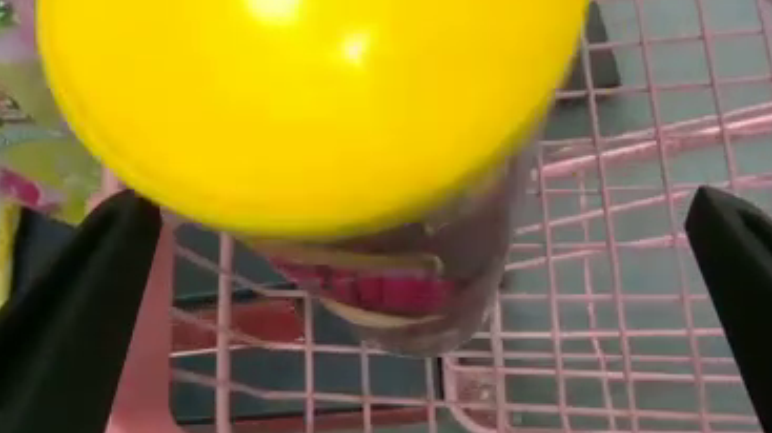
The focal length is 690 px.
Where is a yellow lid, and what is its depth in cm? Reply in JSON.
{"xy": [306, 32], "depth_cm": 7.6}
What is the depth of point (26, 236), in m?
0.466
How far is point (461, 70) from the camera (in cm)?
7.7
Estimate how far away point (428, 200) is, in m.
0.082
